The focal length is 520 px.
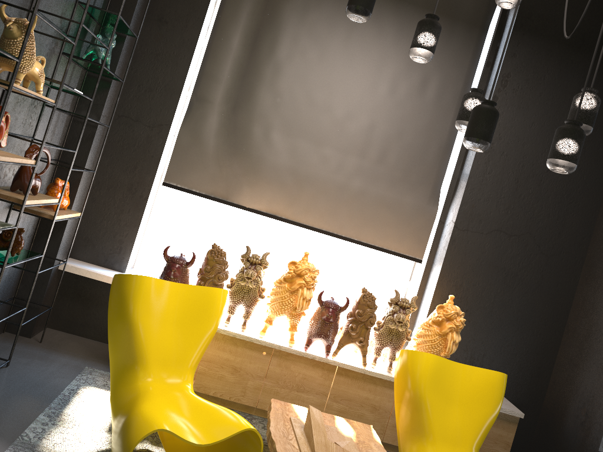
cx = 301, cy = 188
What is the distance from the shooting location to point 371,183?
4.22m

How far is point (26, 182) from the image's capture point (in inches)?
114

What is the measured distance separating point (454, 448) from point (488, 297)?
1.48 meters

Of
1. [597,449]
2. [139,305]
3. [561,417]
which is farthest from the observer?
[561,417]

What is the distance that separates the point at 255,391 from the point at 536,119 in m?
2.96

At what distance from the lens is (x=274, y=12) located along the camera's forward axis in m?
4.14

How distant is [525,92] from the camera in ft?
13.5

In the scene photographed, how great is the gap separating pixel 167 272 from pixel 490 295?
246cm

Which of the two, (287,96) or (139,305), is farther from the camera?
(287,96)

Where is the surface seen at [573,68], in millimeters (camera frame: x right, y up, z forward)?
(2162, 951, 4135)

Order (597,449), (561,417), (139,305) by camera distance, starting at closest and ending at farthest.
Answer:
(139,305), (597,449), (561,417)

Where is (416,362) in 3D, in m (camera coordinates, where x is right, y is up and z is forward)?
(0.64, -0.98, 2.93)

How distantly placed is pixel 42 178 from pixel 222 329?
160cm

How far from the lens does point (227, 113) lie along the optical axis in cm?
414

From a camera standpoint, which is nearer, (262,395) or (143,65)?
(262,395)

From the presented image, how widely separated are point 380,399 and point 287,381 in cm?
66

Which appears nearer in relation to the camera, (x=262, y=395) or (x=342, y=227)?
(x=262, y=395)

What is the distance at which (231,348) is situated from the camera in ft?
11.5

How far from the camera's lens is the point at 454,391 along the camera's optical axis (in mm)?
2971

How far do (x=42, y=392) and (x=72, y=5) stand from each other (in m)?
2.32

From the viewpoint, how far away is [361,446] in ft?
9.37

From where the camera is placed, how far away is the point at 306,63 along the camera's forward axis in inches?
164

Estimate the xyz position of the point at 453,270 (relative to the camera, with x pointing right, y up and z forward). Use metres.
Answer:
(1.18, -0.64, 4.05)
